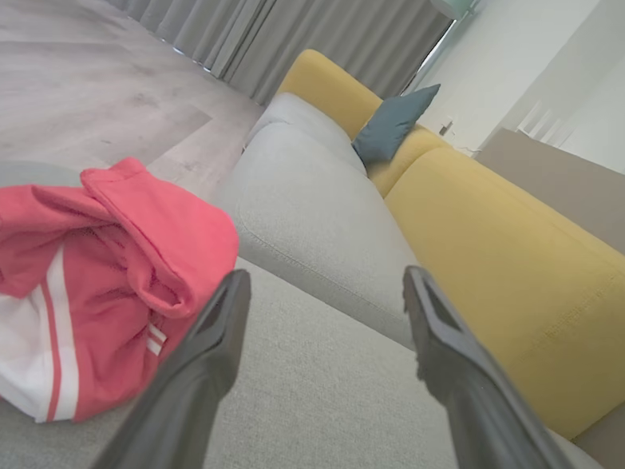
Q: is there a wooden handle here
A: No.
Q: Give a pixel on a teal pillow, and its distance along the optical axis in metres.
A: [393, 121], 1.93 m
